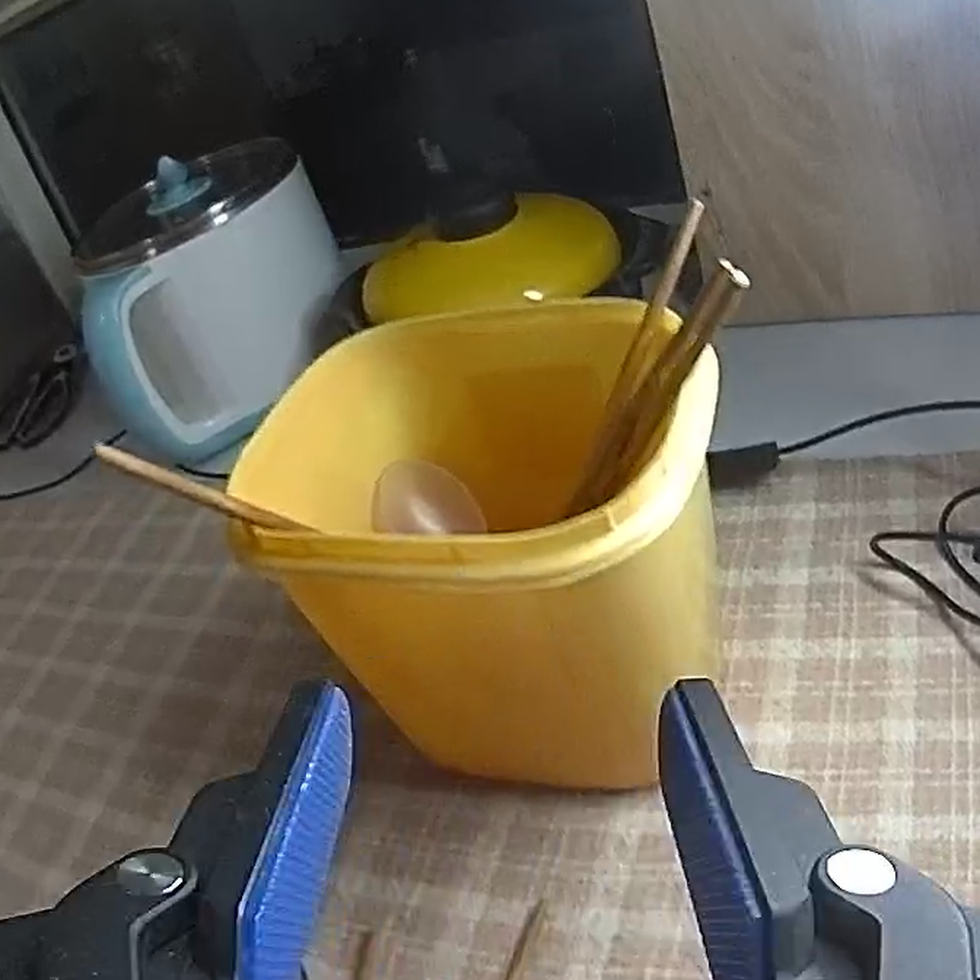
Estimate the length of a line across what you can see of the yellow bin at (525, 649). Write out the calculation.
Real size ≈ 16.3 cm
Opposite edges: (473, 312), (473, 773)
Apparent size = 773 - 312 = 461 px
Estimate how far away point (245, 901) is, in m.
0.073
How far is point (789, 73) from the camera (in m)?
0.416
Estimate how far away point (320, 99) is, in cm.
62.4
